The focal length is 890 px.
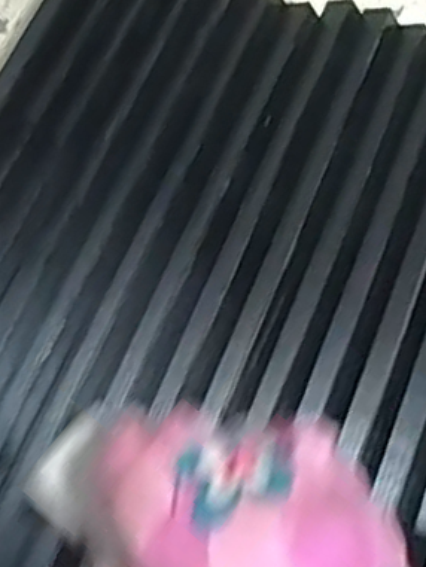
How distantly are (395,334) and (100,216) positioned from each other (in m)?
0.138

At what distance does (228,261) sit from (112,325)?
5.7cm

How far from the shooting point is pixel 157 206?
40.0cm

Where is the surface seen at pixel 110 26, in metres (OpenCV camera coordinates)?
(-0.050, -0.126, 0.427)

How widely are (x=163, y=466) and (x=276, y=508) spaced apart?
0.123ft

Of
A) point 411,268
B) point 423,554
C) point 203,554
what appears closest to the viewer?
point 203,554

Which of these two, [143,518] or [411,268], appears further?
[411,268]

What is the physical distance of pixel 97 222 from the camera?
397mm

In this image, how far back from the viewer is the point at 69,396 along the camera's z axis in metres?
0.369

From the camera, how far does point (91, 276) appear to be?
386mm

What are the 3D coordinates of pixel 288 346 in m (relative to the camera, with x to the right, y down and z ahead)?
(0.031, 0.026, 0.378)

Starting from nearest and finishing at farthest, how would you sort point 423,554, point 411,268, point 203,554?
1. point 203,554
2. point 423,554
3. point 411,268

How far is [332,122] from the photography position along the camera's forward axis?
41.5cm

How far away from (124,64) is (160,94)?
0.077 ft

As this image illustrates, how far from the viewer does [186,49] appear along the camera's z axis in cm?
42.4

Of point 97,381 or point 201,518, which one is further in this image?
point 97,381

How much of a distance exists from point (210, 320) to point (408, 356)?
0.275 ft

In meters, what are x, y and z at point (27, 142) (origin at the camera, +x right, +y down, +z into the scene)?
(-0.086, -0.065, 0.408)

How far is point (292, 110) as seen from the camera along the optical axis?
416 millimetres

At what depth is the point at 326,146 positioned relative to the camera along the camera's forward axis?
0.411 metres

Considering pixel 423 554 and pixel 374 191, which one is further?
pixel 374 191

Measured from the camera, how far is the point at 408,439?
36.6 centimetres

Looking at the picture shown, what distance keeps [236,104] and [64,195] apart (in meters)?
0.092
